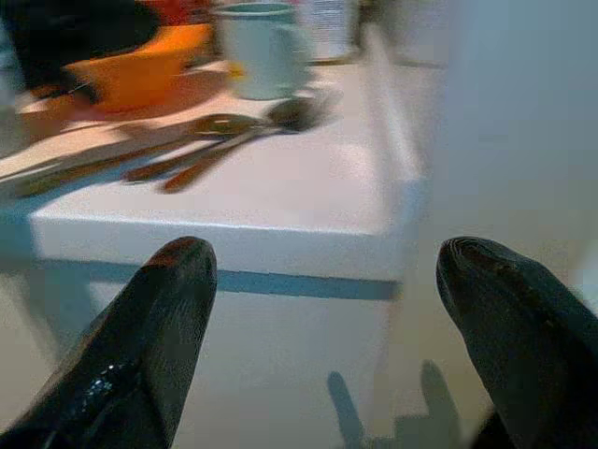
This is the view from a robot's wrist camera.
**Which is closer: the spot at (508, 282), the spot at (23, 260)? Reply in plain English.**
Between the spot at (508, 282) and the spot at (23, 260), the one more in the foreground is the spot at (508, 282).

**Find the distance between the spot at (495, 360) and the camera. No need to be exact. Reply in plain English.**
The camera is separated from the spot at (495, 360) by 0.08 m.

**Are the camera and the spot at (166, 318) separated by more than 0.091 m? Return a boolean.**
false

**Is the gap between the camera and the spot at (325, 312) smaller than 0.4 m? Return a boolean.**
true

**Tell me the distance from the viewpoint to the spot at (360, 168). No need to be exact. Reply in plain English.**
The image puts the spot at (360, 168) at a depth of 0.26 m.

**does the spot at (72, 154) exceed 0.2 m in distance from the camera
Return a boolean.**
true

